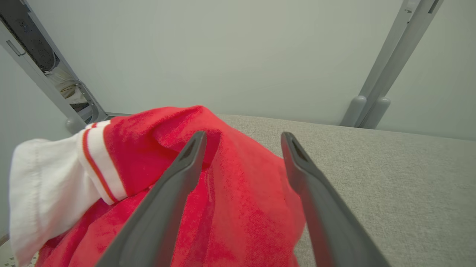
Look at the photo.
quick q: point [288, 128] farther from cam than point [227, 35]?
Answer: no
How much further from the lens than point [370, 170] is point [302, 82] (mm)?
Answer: Depth difference is 305 mm.
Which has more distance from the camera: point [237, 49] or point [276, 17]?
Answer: I'd go with point [237, 49].
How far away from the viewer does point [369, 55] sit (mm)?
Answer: 438 mm.
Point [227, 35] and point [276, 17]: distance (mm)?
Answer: The distance is about 128 mm.
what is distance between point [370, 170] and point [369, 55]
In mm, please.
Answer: roughly 360 mm
